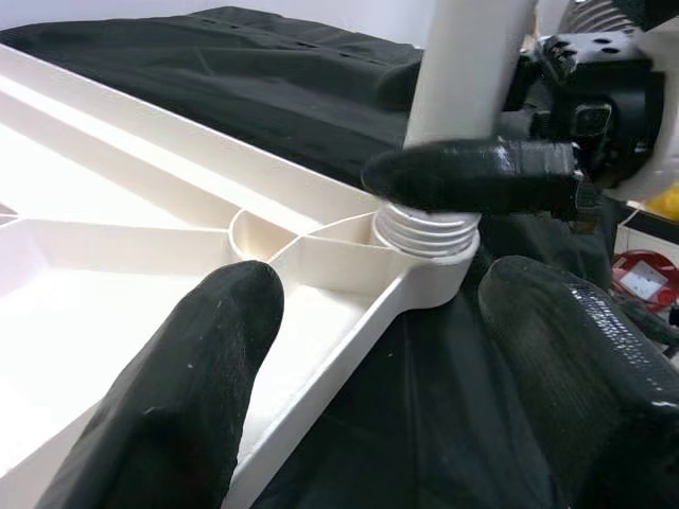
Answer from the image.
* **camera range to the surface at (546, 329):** 7.2 cm.
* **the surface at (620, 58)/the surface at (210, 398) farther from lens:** The surface at (620, 58).
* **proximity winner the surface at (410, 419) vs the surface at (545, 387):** The surface at (545, 387).
